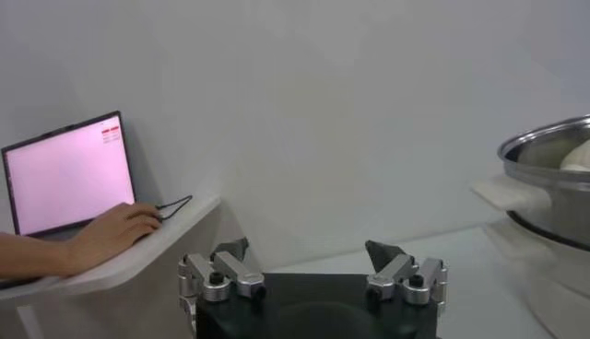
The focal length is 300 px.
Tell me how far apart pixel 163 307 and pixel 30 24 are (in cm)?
75.5

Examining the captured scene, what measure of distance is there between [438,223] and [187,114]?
23.81 inches

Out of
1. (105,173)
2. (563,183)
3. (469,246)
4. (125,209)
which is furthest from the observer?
(105,173)

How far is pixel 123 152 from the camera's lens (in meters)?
0.686

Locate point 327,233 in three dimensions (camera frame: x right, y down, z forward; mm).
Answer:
(71, 143, 691)

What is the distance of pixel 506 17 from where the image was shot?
55.2 cm

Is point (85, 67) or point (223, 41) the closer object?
point (223, 41)

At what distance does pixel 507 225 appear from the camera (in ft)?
1.202

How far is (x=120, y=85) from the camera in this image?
2.289 feet

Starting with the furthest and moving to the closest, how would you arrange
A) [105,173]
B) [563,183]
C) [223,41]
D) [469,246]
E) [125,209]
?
[105,173] → [223,41] → [469,246] → [125,209] → [563,183]

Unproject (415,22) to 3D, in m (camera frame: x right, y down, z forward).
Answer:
(0.228, -0.284, 0.576)

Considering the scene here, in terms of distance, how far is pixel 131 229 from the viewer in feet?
1.634

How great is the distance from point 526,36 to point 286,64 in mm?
454

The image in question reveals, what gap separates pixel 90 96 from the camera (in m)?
0.716

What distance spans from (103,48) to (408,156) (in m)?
0.720

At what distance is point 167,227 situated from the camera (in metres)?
0.546

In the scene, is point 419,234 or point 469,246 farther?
point 419,234

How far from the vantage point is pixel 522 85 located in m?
0.575

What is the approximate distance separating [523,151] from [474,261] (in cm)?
22.0

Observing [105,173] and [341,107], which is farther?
[105,173]

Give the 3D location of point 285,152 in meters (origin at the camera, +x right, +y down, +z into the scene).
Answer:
(-0.024, -0.040, 0.668)

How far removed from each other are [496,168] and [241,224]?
0.564 meters

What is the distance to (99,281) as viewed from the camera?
389 mm
